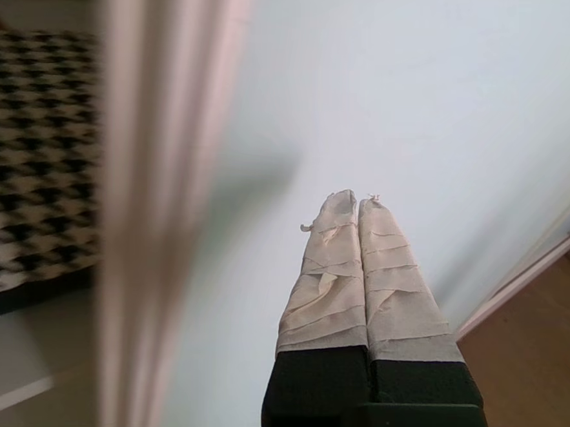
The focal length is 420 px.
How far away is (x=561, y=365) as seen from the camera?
1.223 meters

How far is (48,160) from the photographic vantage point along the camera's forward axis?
352 mm

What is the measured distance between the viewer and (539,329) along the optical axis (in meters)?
1.296

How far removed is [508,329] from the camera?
1264 mm

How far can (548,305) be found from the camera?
137.7cm

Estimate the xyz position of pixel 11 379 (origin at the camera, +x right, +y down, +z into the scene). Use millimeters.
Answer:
(-198, 121, 316)

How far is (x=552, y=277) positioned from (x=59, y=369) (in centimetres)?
163.8

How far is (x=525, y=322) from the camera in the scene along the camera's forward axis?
130.0 centimetres

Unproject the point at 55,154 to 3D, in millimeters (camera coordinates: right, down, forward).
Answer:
(-185, -48, 355)

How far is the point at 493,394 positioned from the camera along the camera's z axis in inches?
42.96

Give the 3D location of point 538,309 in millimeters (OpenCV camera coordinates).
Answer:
(850, 324, 1351)

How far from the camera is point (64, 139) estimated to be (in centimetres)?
36.5

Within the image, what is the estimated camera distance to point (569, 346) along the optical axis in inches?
50.37
